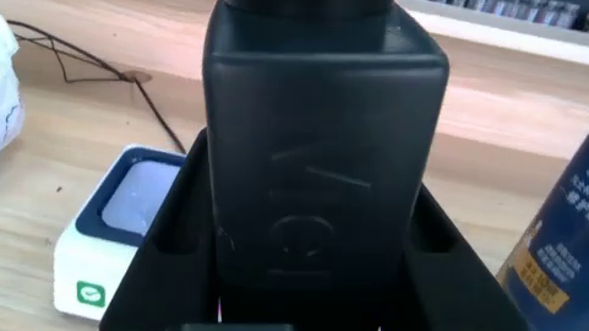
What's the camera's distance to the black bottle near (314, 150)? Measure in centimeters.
6.2 cm

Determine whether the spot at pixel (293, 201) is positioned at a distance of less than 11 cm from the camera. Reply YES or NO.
YES

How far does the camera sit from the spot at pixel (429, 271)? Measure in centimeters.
7.8 cm

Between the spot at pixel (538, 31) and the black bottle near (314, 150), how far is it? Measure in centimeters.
52.3 cm

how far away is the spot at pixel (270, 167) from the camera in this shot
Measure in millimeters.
64 mm

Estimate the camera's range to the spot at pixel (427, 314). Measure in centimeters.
7.0 cm

